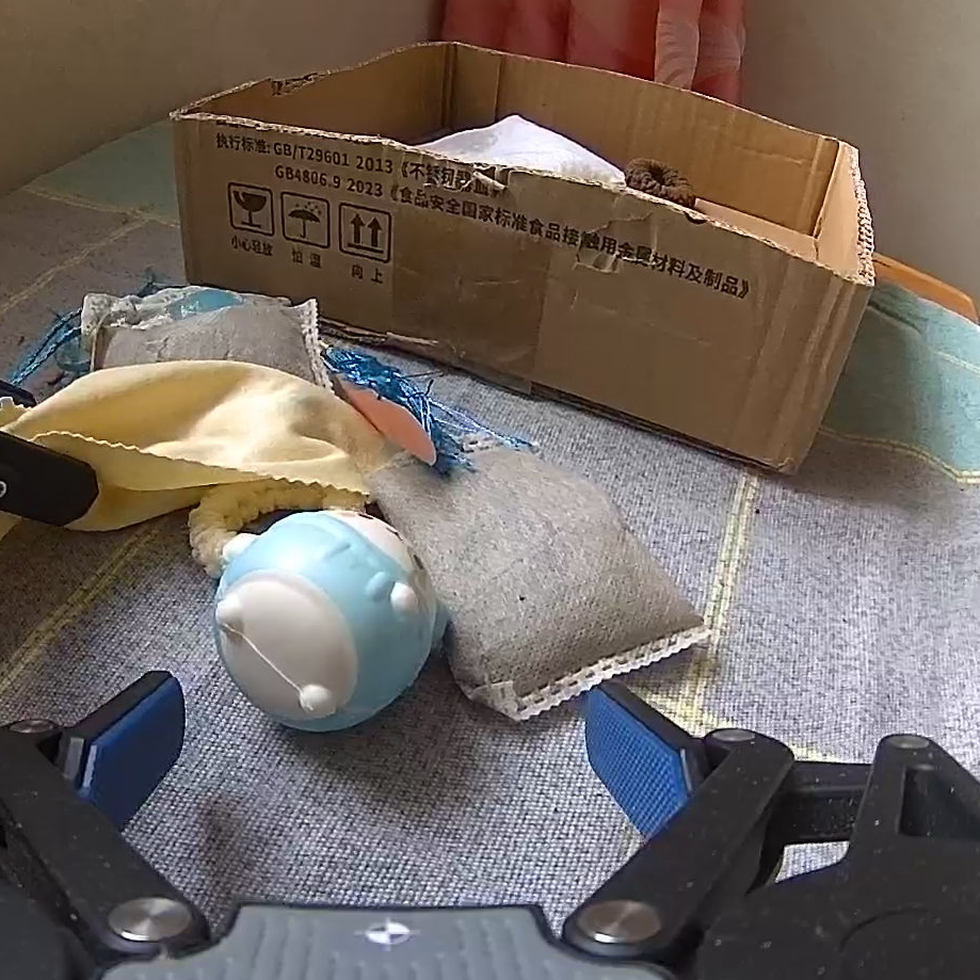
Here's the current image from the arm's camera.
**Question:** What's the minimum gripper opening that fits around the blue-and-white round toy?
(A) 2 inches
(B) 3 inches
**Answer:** (A) 2 inches

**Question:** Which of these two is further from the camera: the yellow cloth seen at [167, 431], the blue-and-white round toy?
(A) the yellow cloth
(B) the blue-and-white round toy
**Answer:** (A) the yellow cloth

